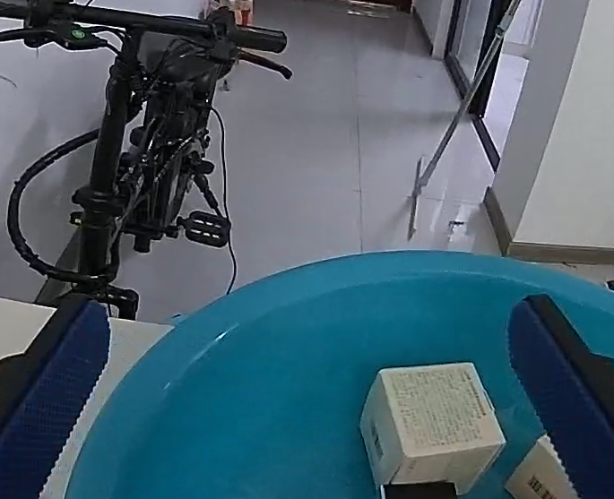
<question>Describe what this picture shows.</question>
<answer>Two gripper fingers reach over a rounded container holding small boxes, with a bike standing on a pale tiled floor behind it.</answer>
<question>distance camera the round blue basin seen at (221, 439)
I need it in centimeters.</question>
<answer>That's 26.1 cm.</answer>
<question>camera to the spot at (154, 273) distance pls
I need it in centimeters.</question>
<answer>Its depth is about 144.5 cm.</answer>
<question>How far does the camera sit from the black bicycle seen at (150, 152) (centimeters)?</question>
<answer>About 106.0 cm.</answer>
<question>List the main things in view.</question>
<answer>Basin, small boxes, bicycle, long pole, gripper fingers</answer>
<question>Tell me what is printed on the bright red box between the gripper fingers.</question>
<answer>The box between the fingers is white, not red, and it has small printed text that is too blurry to read.</answer>
